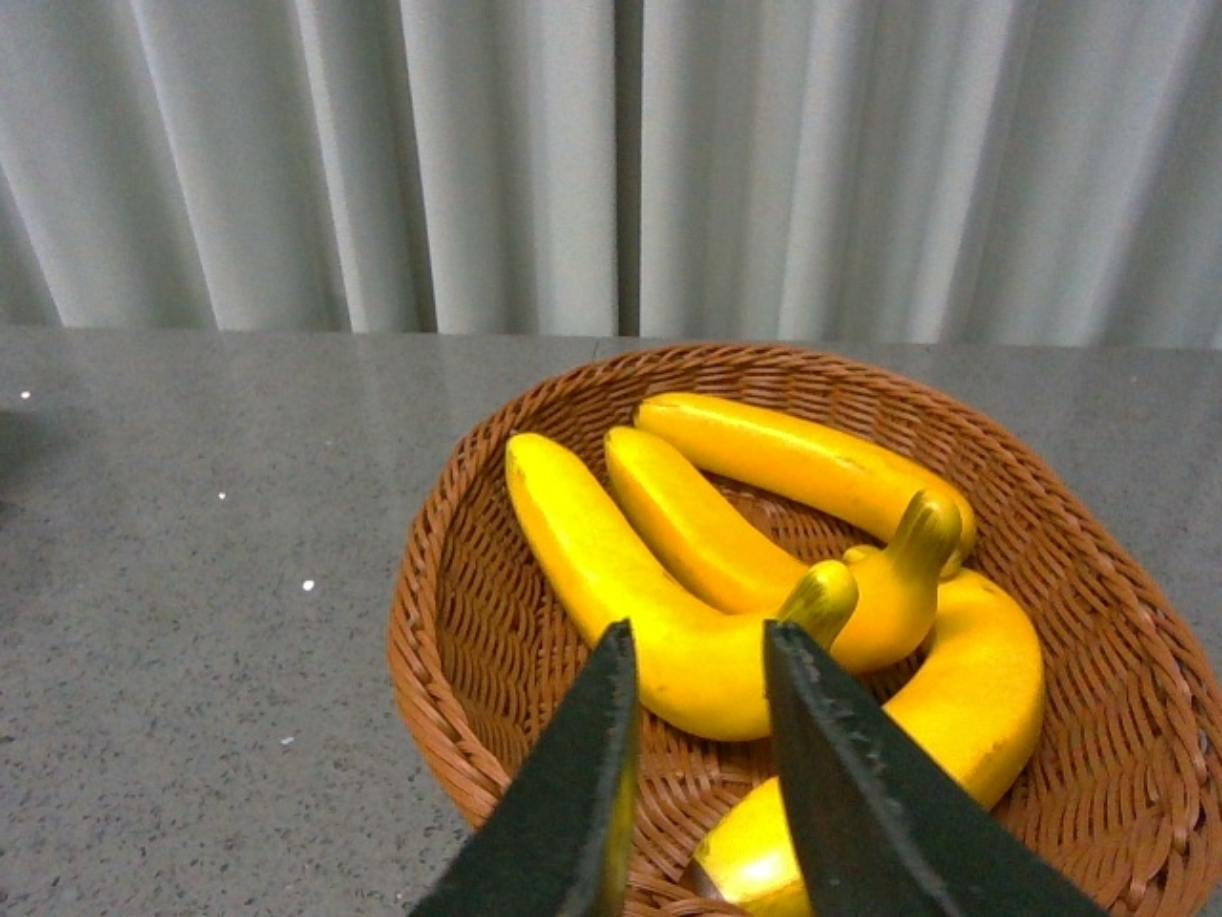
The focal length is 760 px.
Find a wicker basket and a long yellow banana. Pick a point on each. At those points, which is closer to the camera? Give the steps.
Wicker basket: pixel (1117, 797), depth ≈ 20.6 cm
Long yellow banana: pixel (837, 472), depth ≈ 35.6 cm
Compare the depths: 20.6 < 35.6
Answer: wicker basket
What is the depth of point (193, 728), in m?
0.284
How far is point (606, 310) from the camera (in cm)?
61.6
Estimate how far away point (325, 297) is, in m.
0.646
